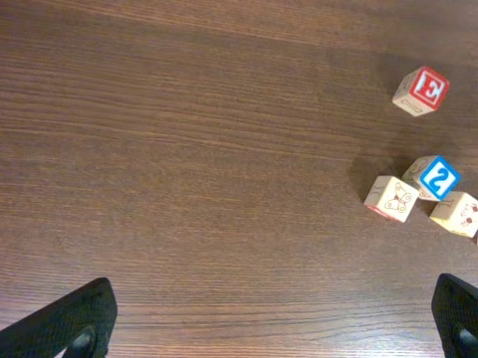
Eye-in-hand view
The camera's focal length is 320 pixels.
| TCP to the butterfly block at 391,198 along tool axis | 171 millimeters |
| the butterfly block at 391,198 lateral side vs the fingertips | right |
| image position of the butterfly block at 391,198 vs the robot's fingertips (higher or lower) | higher |
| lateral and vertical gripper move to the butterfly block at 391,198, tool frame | right: 98 millimeters / down: 64 millimeters |
